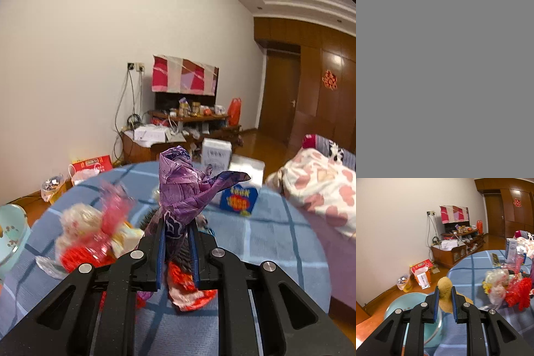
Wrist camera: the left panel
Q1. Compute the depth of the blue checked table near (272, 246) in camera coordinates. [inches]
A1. It's 9.9in away.

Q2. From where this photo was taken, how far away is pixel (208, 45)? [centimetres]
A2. Around 174.0cm.

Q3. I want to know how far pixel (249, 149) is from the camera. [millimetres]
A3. The camera is 2560mm from pixel (249, 149).

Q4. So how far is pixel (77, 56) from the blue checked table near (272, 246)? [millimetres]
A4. Roughly 1636mm in a straight line.

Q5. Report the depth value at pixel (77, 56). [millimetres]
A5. Roughly 926mm.

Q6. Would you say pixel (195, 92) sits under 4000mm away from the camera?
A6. Yes.

